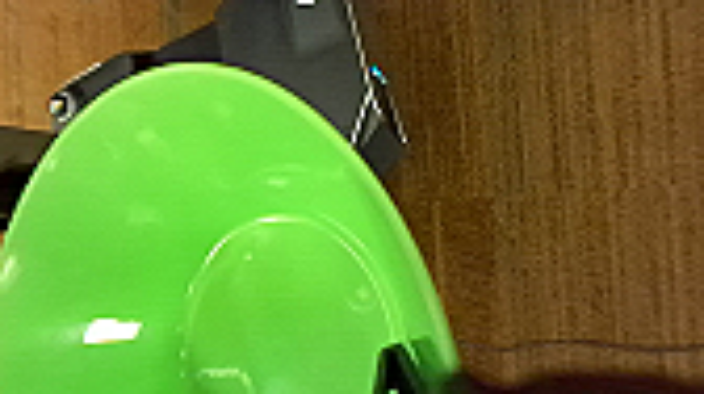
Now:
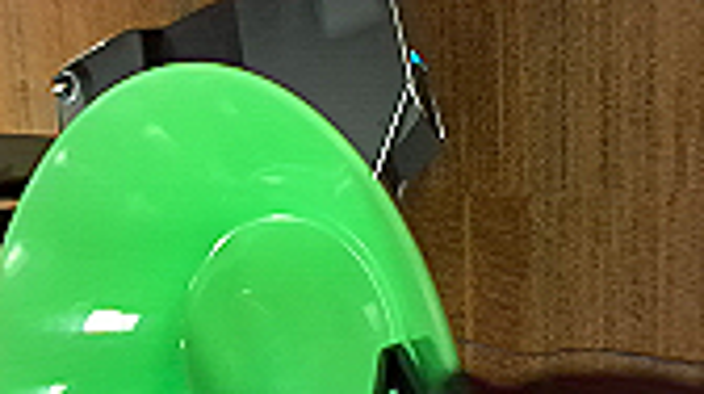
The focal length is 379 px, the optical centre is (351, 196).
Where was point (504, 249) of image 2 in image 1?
[472, 249]
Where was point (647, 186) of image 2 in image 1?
[595, 186]
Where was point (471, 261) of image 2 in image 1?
[443, 262]
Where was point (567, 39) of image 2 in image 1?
[516, 58]
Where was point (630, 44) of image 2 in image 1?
[570, 60]
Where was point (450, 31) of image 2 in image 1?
[414, 53]
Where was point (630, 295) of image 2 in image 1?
[588, 288]
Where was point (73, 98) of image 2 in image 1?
[68, 115]
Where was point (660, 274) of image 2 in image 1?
[613, 266]
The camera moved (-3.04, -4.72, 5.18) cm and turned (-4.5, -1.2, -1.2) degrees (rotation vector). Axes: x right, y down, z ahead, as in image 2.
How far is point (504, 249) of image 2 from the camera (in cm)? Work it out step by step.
Match in image 1: (472, 249)
Lens distortion: small
Without the rotation = (472, 249) rotated by (4.5, 1.2, 1.2) degrees = (479, 222)
Parallax in y = 222 - 249 = -27 px
Pixels from centre = 222 - 196 = 26 px
Depth = (focal length * move down - pixels from centre * move ahead) / parallax = (379 * (-4.72) - 26 * 5.18) / (-27) = (-1788.88 - 134.68) / (-27) = -1923.56 / (-27) = 71.2 cm
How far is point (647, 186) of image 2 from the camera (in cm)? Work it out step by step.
Match in image 1: (595, 186)
Lens distortion: small
Without the rotation = (595, 186) rotated by (4.5, 1.2, 1.2) degrees = (608, 161)
Parallax in x = 608 - 647 = -39 px
Pixels from centre = 608 - 351 = 257 px
Depth = (focal length * move right - pixels from centre * move ahead) / parallax = (379 * (-3.04) - 257 * 5.18) / (-39) = (-1152.16 - 1331.26) / (-39) = -2483.42 / (-39) = 63.7 cm
